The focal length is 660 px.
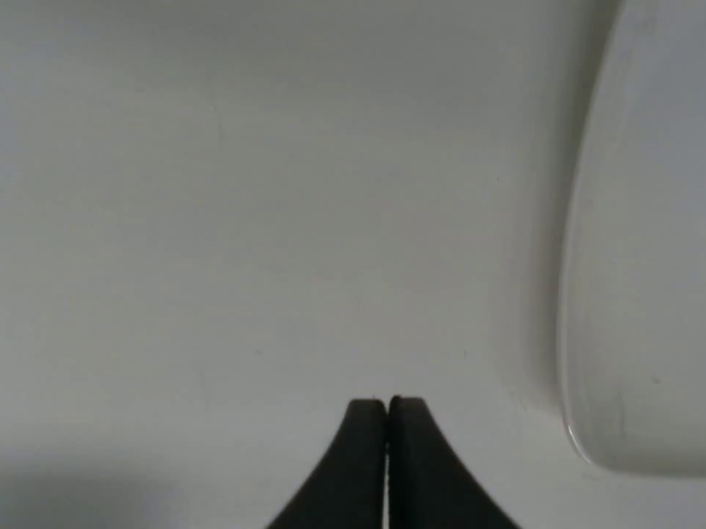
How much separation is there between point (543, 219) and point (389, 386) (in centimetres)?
8.7

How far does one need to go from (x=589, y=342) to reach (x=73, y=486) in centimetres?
19.7

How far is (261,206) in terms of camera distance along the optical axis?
0.732 feet

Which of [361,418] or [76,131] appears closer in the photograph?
[361,418]

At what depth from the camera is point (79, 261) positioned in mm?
208

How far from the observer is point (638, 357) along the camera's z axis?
0.28 m

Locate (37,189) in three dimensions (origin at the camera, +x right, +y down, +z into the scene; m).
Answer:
(-0.095, -0.023, 0.203)

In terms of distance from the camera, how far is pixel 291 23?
22.1 cm

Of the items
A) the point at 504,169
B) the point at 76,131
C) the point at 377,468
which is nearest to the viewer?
the point at 377,468

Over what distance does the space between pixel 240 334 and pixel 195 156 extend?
0.06 meters

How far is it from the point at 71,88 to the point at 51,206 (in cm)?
3.6

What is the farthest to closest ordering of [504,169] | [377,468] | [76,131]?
1. [504,169]
2. [76,131]
3. [377,468]

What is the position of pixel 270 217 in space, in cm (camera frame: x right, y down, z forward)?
(-2.8, -1.6, 22.4)

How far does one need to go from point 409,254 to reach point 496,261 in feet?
0.12

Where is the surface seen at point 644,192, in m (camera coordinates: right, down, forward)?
(0.118, -0.029, 0.269)

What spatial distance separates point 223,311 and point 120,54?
3.41 inches

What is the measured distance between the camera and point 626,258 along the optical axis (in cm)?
27.0

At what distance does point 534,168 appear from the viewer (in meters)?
0.25

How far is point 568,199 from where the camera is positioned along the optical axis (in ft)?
0.84

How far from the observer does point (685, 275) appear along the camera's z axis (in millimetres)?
281

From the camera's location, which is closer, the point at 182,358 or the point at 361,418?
the point at 361,418

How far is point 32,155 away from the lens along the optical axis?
0.20 m

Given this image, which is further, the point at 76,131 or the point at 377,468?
the point at 76,131
